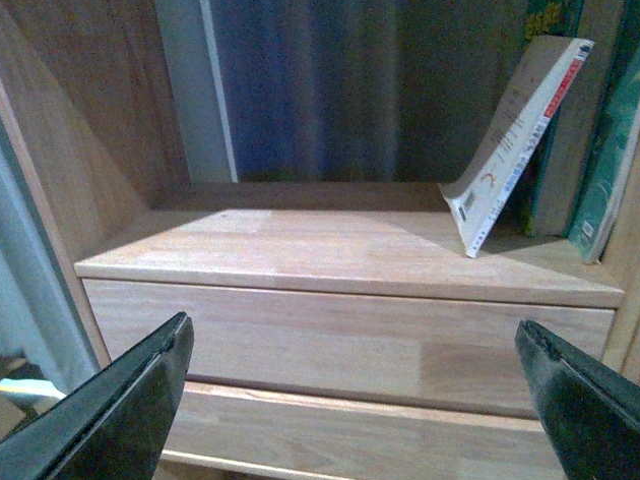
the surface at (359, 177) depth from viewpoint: 30.9 inches.
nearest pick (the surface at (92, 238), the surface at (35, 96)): The surface at (35, 96).
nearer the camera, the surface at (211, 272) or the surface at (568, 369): The surface at (568, 369).
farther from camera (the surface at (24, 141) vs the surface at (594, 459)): The surface at (24, 141).
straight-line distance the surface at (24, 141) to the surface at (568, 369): 19.1 inches.
